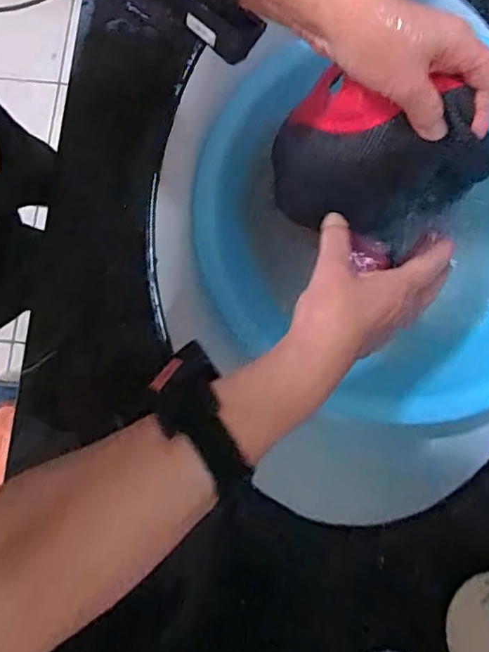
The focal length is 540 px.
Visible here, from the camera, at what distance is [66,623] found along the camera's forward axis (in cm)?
30.1

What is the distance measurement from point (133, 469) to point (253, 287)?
21.7 centimetres

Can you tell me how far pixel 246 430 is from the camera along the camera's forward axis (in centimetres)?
33.8

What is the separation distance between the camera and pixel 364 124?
1.075 feet

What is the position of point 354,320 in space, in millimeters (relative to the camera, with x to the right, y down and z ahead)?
(72, -11, 369)

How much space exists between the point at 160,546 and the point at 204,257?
0.25 meters

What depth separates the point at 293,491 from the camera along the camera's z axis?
50.0cm

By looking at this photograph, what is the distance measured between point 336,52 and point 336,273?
0.16 metres

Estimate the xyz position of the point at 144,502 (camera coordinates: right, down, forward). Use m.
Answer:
(-0.050, 0.078, 0.317)

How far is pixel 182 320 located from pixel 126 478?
0.641 feet

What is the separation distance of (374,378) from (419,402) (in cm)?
4.0

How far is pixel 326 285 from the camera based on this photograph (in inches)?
14.93

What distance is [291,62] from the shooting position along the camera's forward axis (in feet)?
1.43

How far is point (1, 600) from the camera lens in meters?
0.29

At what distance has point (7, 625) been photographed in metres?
0.28

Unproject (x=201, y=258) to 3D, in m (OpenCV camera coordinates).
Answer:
(-0.039, -0.069, 0.503)

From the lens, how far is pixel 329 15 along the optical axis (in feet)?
0.78
